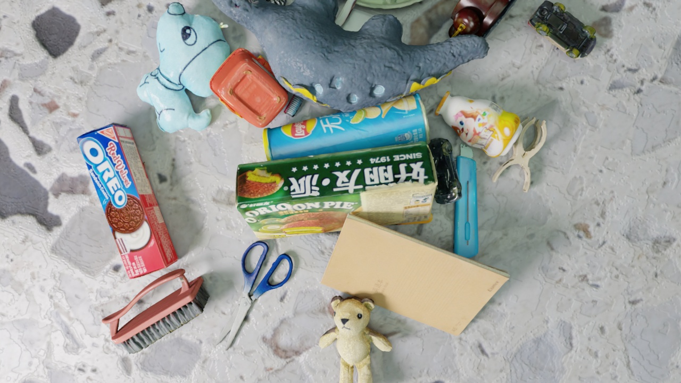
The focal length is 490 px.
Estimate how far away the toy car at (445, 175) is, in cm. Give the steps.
Opposite edges: (441, 137), (448, 203)
Actual size across the view: about 9.0 cm
Size in pixels = sqrt((448 - 441)^2 + (203 - 137)^2) = 66 px
Depth = focal length * actual size / size in pixels = 490 * 9.0 / 66 = 66.8 cm
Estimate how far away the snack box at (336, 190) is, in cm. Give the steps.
Opposite edges: (236, 202), (437, 180)
Actual size across the view: about 25.9 cm
Size in pixels = sqrt((437 - 236)^2 + (202 - 180)^2) = 202 px
Depth = focal length * actual size / size in pixels = 490 * 25.9 / 202 = 62.8 cm
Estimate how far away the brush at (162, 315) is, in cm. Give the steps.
Opposite edges: (111, 337), (203, 281)
Actual size across the view: about 15.0 cm
Size in pixels = sqrt((203 - 111)^2 + (337 - 281)^2) = 108 px
Depth = focal length * actual size / size in pixels = 490 * 15.0 / 108 = 68.1 cm
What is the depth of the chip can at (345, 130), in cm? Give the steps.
Opposite edges: (263, 136), (427, 118)
Actual size across the view: about 21.9 cm
Size in pixels = sqrt((427 - 263)^2 + (136 - 118)^2) = 165 px
Depth = focal length * actual size / size in pixels = 490 * 21.9 / 165 = 65.0 cm
